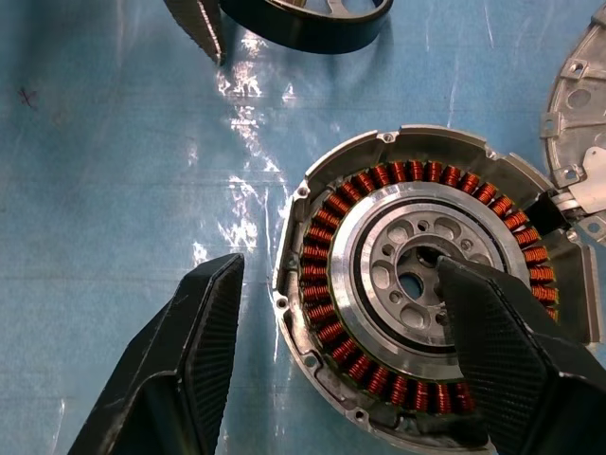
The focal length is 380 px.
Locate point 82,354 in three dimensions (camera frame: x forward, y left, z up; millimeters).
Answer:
(125, 71, -41)

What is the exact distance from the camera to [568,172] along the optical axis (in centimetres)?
12.0

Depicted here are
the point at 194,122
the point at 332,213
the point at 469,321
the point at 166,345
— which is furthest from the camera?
the point at 194,122

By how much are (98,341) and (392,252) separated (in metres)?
0.102

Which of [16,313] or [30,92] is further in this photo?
[30,92]

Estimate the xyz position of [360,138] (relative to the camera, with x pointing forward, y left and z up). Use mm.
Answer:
(124, -21, 30)

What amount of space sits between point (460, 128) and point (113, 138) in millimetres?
151

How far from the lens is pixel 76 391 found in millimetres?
121

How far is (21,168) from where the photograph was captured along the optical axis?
5.83 inches

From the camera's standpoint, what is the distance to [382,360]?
10.7 centimetres

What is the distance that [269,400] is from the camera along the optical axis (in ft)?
0.405

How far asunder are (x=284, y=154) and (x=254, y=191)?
0.021 m

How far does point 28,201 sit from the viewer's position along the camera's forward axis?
14.3cm

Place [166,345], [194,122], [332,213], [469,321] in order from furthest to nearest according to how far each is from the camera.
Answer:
[194,122] → [332,213] → [469,321] → [166,345]

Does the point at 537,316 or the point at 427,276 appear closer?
the point at 537,316

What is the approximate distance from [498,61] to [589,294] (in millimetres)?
126

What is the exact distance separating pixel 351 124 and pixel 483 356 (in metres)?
0.115

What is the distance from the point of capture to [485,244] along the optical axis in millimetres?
119

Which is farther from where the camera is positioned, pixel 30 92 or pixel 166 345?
pixel 30 92

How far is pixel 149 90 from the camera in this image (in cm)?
16.4

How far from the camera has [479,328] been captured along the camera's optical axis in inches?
3.14

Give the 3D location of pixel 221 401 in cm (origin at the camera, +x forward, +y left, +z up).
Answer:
(7.7, 1.6, -3.5)

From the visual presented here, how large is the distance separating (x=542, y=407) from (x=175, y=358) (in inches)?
2.35
